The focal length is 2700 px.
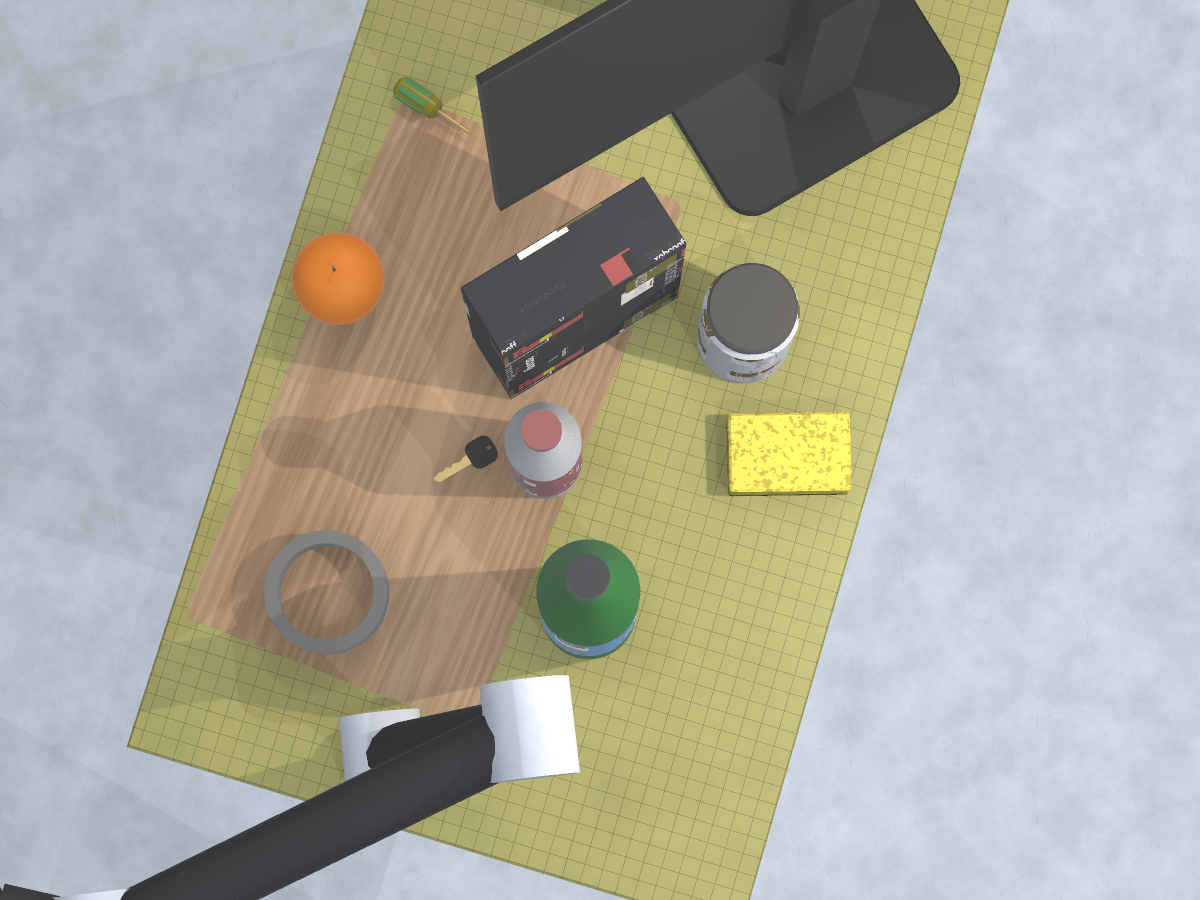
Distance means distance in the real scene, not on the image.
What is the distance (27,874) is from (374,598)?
3.416 ft

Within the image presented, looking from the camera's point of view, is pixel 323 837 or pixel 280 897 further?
pixel 280 897

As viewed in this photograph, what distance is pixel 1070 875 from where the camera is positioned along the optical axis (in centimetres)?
299.5

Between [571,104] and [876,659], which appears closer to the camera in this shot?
[571,104]

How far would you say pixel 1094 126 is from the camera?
10.216 ft

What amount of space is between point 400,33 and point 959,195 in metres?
1.06

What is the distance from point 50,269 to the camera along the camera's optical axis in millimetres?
3087

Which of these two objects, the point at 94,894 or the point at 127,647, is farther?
the point at 127,647

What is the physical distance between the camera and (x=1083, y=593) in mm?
3039

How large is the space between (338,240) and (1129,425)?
124.4 centimetres

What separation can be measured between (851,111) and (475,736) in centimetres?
70.1

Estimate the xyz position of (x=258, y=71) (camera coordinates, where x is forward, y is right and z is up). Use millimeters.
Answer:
(3120, -395, 438)

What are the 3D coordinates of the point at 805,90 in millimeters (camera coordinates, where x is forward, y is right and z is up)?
(2120, 161, 282)

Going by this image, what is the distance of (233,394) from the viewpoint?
10.064 ft

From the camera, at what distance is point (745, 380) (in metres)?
2.15

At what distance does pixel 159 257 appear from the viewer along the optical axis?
10.136 ft

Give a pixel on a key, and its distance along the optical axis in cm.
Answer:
(472,457), 216.2 cm

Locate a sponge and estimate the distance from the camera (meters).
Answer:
(789,454), 2.137 meters

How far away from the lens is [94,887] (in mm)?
2990
